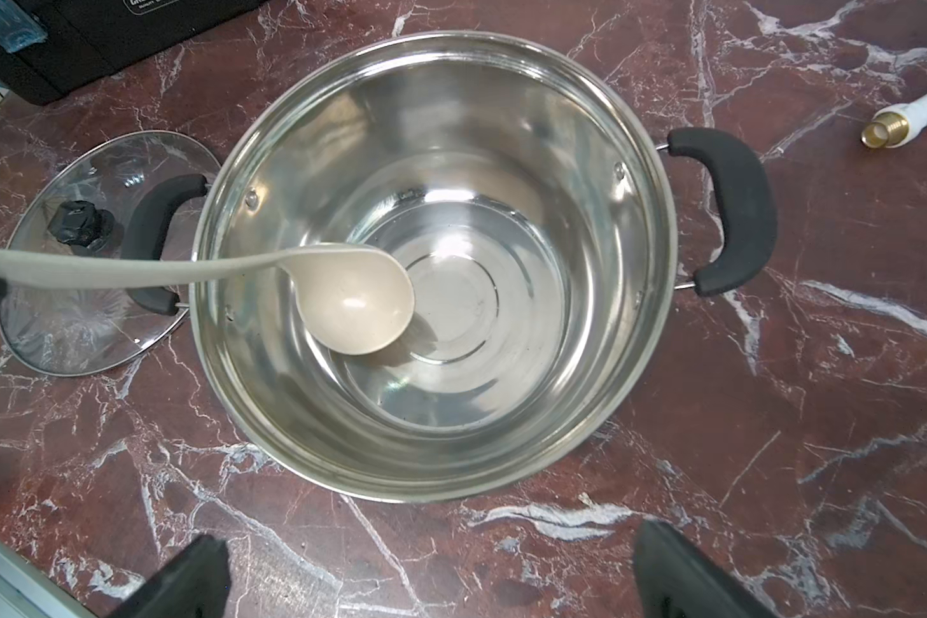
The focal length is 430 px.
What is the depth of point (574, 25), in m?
0.415
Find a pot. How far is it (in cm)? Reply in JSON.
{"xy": [453, 150], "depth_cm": 32.2}
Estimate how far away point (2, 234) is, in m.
0.450
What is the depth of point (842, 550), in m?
0.247
